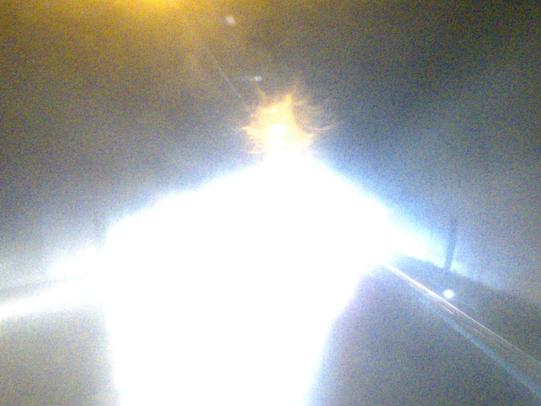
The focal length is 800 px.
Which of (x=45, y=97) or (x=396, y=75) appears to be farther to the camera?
(x=396, y=75)

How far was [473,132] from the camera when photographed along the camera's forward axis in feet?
64.9

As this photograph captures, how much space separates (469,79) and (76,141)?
402 inches

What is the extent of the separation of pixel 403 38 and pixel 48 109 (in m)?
8.19

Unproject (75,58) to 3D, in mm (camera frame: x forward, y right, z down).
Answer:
(17482, -4095, -2920)

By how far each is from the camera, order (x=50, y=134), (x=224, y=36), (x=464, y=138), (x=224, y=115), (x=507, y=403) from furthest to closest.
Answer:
(x=224, y=115), (x=464, y=138), (x=50, y=134), (x=224, y=36), (x=507, y=403)

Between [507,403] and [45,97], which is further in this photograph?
[45,97]

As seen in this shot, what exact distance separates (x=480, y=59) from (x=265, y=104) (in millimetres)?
9883

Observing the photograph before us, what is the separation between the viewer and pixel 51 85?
18.2 metres

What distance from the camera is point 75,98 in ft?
66.2

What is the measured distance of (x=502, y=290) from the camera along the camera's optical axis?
1571cm

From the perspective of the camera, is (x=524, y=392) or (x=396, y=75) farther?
(x=396, y=75)

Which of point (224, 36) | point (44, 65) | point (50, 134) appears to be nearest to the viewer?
point (224, 36)

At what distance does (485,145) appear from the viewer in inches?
720

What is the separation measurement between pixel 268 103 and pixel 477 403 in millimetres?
18634

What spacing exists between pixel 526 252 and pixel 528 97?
2.95 metres

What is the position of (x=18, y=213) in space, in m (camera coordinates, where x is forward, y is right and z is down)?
(17.84, -5.41, 0.22)

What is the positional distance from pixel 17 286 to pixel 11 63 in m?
4.32

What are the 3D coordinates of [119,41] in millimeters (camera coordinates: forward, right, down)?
(16396, -3002, -3077)

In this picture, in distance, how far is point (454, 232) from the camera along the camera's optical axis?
2402cm

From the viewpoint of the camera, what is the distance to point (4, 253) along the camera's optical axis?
16834mm

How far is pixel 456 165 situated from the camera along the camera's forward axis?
2264 cm

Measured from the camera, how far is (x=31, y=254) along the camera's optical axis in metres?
18.6
